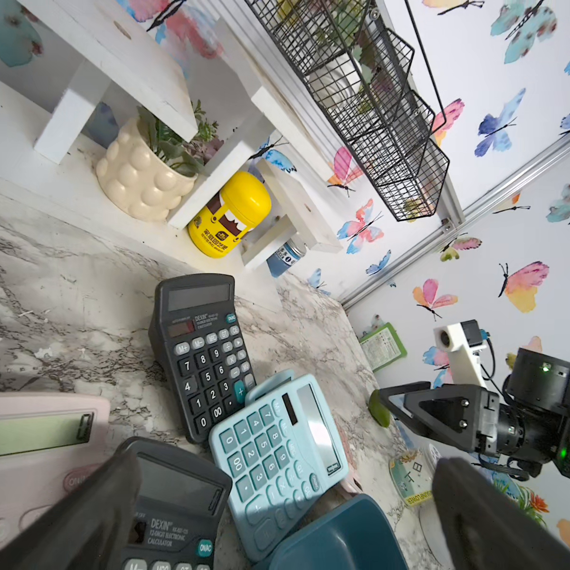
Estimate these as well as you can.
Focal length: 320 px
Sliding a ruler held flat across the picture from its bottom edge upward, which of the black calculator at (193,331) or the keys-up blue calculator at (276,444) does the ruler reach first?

the keys-up blue calculator

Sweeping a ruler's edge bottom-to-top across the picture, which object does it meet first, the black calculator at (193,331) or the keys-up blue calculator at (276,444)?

the keys-up blue calculator

